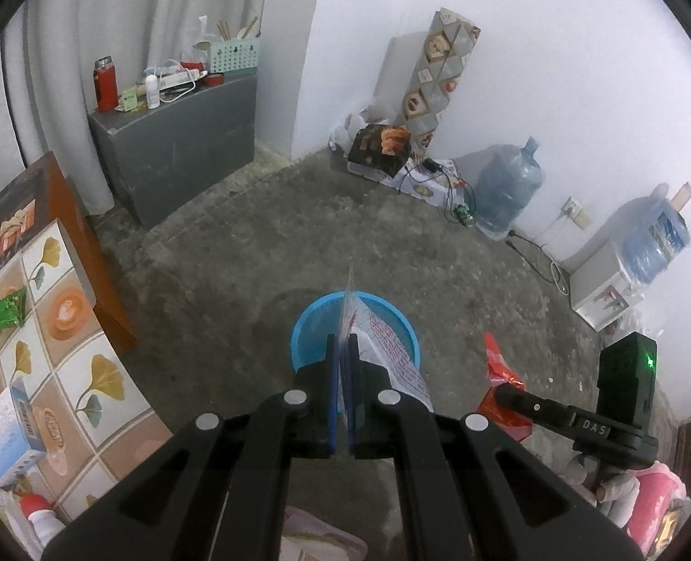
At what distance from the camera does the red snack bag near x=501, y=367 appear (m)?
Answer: 0.207
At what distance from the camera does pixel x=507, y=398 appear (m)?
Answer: 0.189
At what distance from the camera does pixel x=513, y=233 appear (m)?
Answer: 1.231
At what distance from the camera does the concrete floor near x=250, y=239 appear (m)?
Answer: 0.870
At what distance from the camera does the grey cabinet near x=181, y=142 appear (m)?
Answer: 0.695
